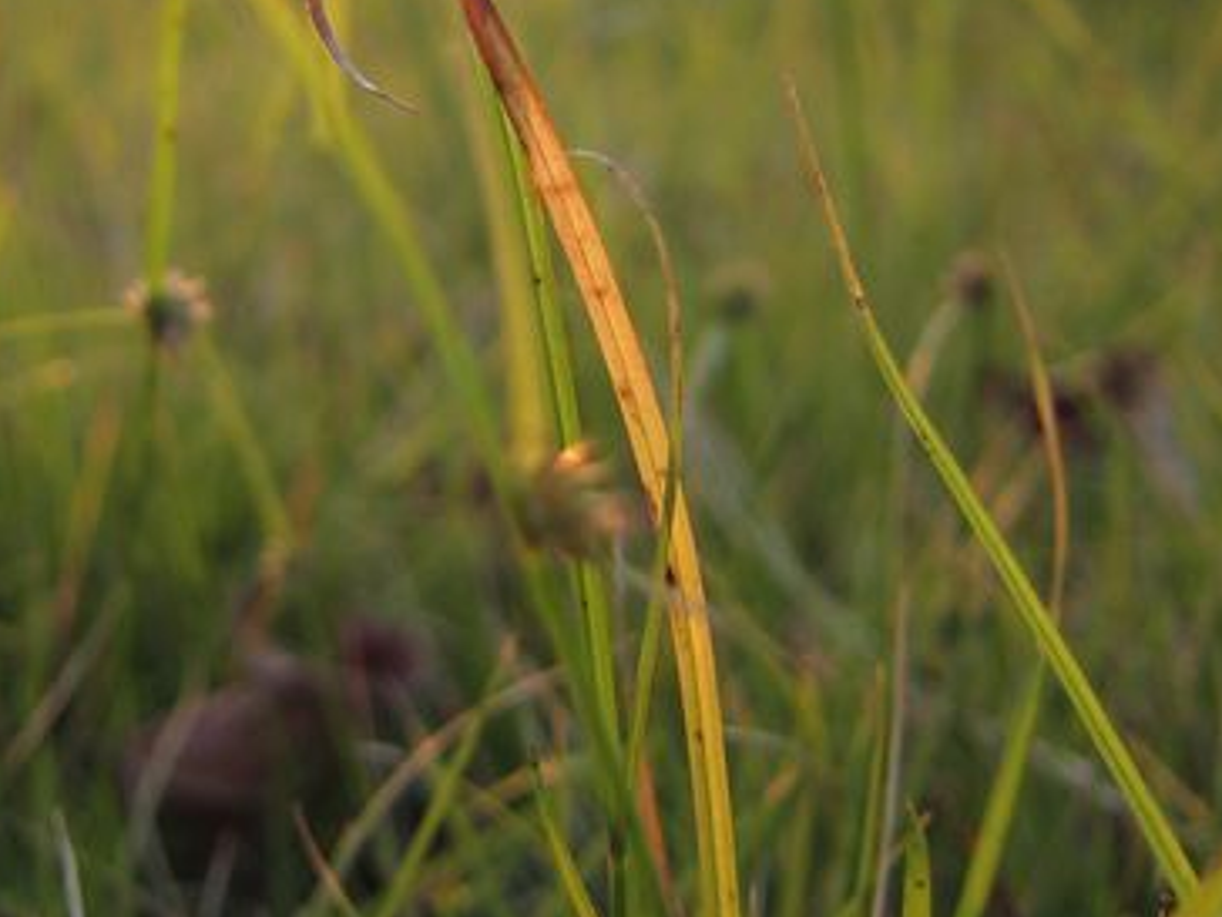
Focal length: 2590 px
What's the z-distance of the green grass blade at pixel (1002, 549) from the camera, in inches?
Approx. 8.8 inches.
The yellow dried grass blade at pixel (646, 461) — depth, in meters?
Approx. 0.227 meters.
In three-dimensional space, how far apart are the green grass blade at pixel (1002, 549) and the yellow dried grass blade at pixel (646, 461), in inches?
Approx. 1.2 inches.
